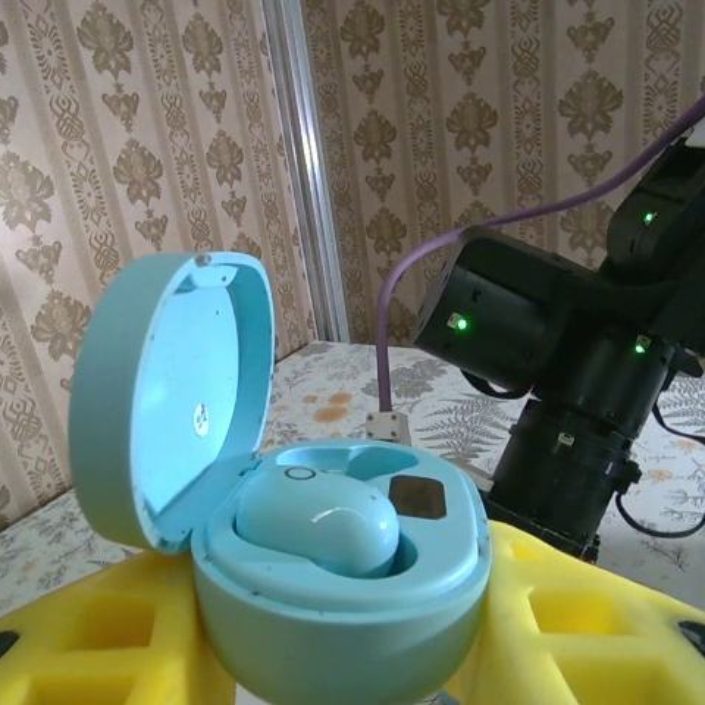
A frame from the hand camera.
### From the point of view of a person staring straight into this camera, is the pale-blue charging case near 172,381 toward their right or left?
right

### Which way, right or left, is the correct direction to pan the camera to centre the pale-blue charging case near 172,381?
left

